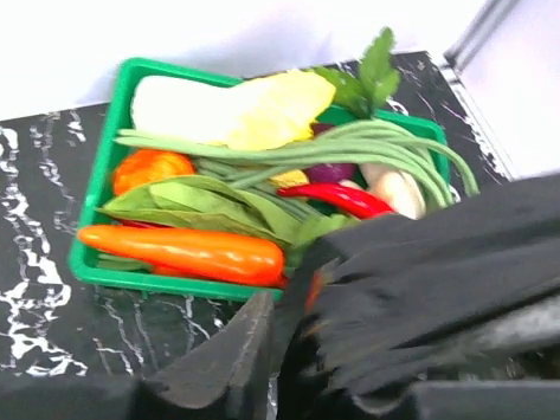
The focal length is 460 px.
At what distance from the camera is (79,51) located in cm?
46.8

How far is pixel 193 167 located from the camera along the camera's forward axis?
477 millimetres

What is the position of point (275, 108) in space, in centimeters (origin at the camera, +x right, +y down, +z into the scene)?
(-0.4, -9.8, 45.6)

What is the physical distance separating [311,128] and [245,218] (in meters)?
0.14

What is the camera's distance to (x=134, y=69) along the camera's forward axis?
49.5cm

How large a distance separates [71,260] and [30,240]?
0.09 meters

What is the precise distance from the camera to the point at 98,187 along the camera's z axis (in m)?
0.42

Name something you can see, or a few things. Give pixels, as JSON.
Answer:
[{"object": "trash bag", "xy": [508, 263]}]

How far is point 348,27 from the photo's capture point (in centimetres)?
60.1

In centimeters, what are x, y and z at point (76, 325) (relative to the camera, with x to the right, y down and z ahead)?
(-18.9, 10.8, 42.6)

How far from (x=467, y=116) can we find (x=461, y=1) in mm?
155

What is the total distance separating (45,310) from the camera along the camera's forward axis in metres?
0.43

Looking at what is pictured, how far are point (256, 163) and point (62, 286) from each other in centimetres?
22.1

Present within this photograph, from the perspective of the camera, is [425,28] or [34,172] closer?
[34,172]

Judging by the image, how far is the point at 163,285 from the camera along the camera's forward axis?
0.40 m

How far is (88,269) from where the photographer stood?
1.283 ft

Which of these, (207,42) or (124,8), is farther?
(207,42)

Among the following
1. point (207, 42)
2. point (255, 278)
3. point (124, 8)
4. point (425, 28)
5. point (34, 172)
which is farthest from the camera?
point (425, 28)
